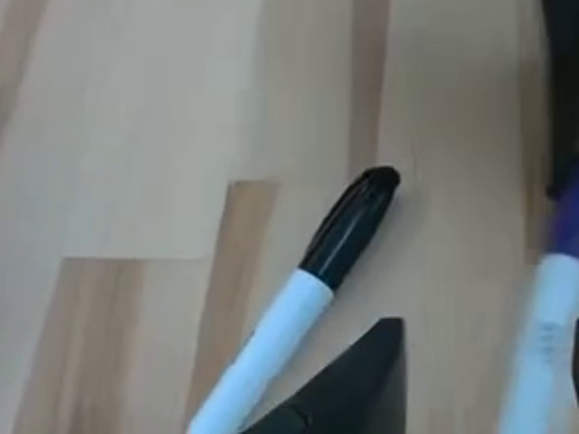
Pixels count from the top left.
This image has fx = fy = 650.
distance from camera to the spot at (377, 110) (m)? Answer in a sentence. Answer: It's about 0.201 meters away.
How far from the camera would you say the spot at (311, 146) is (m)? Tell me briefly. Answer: About 0.200 meters.
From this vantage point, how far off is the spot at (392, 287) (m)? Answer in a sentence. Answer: The camera is 0.174 meters from the spot at (392, 287).
